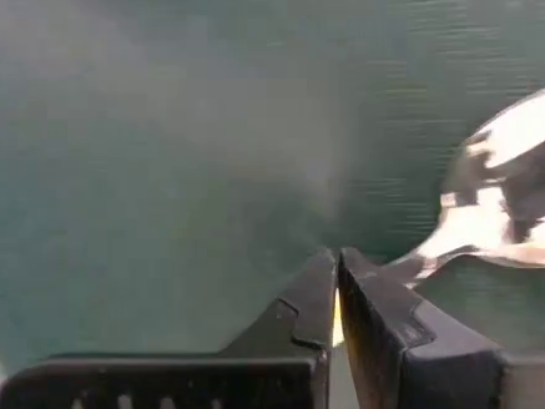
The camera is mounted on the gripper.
<question>What's the distance to pixel (272, 267) from the camera position?</question>
<answer>0.136 metres</answer>
<question>Distance of pixel (485, 279) from the lens?</question>
<answer>0.118 metres</answer>
<question>Report the point-to-point distance between pixel (369, 84) and pixel (99, 30).</question>
<answer>0.100 metres</answer>
<question>In terms of distance from the camera, does pixel (99, 30) exceed pixel (369, 84)? True or false?</question>
<answer>true</answer>
<question>Which is closer to where the photo was taken from, pixel (475, 279) or pixel (170, 162)?</question>
<answer>pixel (475, 279)</answer>
<question>In this picture, how far from the camera is pixel (351, 31)?</question>
<answer>0.123 metres</answer>
